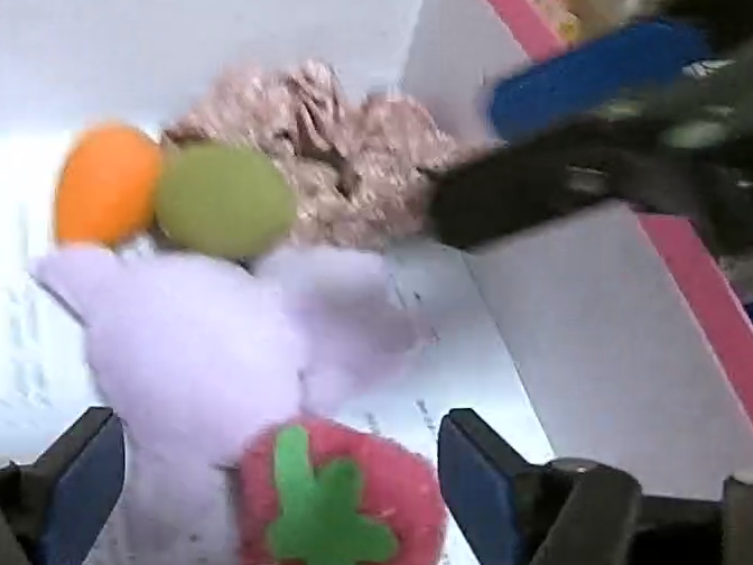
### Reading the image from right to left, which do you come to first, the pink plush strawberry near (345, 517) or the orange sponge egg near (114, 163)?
the pink plush strawberry

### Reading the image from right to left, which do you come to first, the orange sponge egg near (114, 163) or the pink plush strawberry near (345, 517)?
the pink plush strawberry

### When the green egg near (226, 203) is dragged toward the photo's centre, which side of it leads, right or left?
right

